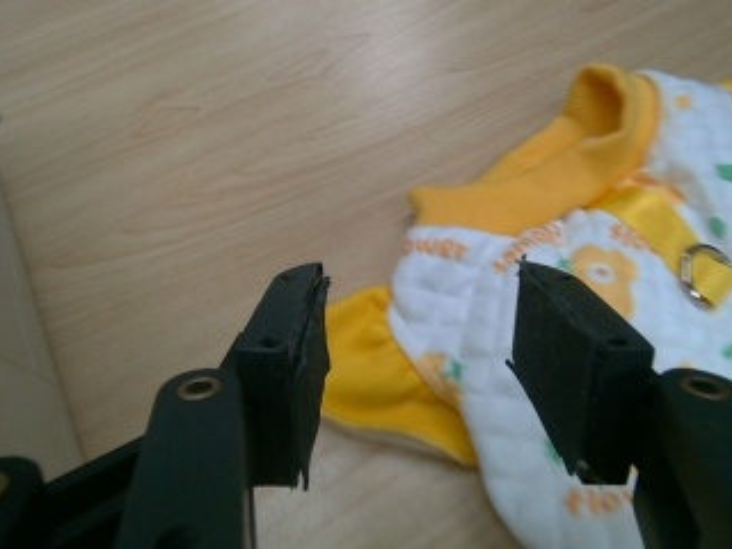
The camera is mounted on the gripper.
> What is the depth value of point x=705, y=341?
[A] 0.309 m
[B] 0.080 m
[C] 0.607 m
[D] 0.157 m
D
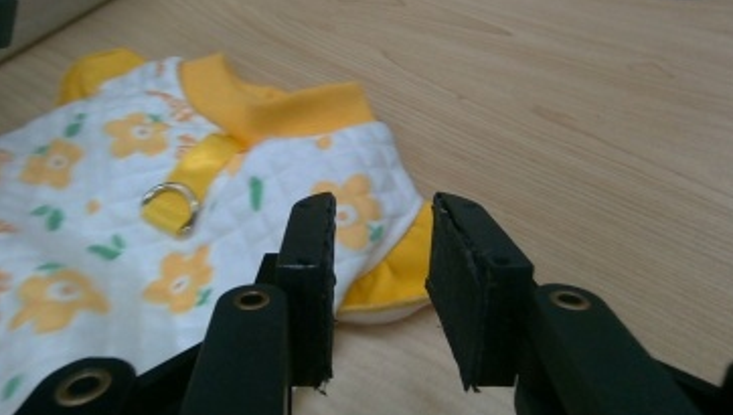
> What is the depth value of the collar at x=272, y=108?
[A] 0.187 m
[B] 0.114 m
A
